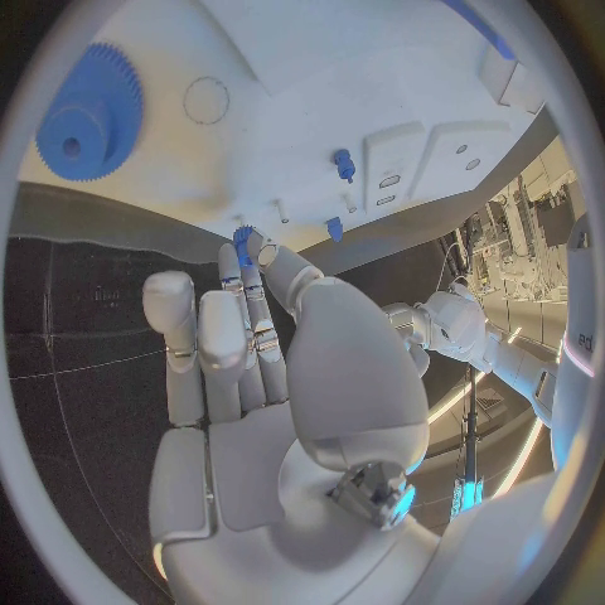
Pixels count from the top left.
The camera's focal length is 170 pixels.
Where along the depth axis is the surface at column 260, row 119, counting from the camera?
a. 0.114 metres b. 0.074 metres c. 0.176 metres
b
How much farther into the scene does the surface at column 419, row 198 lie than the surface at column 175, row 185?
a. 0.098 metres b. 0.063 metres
a
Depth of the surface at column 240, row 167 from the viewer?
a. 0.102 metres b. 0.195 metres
a
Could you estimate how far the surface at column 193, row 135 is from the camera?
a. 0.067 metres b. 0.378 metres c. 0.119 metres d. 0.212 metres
a
